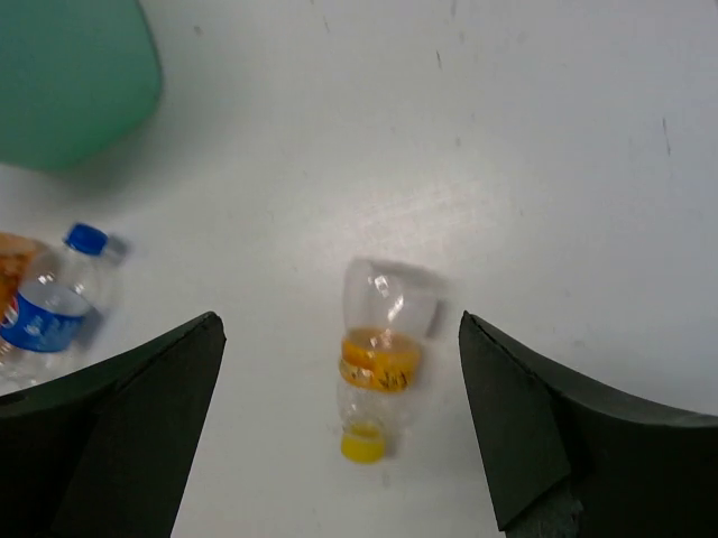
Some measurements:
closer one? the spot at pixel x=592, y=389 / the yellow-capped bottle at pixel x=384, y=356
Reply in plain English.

Of the two, the spot at pixel x=592, y=389 and the yellow-capped bottle at pixel x=384, y=356, the one nearest the camera is the spot at pixel x=592, y=389.

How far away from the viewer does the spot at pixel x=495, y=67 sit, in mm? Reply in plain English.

From the viewpoint of this photo, the spot at pixel x=495, y=67 is 341 millimetres away.

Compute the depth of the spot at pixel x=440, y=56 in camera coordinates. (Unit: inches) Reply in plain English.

Measured from the camera, the spot at pixel x=440, y=56 is 13.9 inches away.

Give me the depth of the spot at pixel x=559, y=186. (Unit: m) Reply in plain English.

From the viewpoint of this photo, the spot at pixel x=559, y=186 is 0.325 metres away.

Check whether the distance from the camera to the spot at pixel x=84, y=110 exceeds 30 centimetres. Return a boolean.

True

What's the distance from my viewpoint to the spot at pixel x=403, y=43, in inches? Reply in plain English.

Looking through the camera, the spot at pixel x=403, y=43 is about 14.2 inches away.

